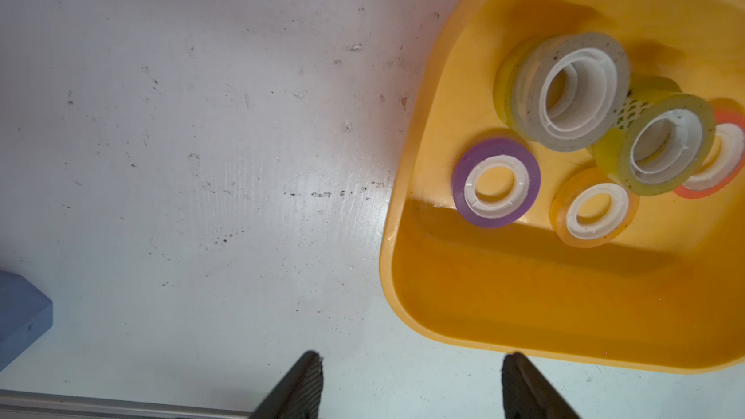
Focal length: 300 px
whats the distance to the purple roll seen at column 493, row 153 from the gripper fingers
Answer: 11.8 centimetres
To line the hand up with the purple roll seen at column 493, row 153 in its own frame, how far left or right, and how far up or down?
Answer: 4.8 centimetres right / 3.5 centimetres up
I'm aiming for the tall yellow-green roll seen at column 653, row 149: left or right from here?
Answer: right
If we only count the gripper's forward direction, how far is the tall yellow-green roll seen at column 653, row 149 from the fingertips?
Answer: 9.1 centimetres
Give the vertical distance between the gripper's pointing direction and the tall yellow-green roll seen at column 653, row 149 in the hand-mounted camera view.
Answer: 4.1 centimetres up
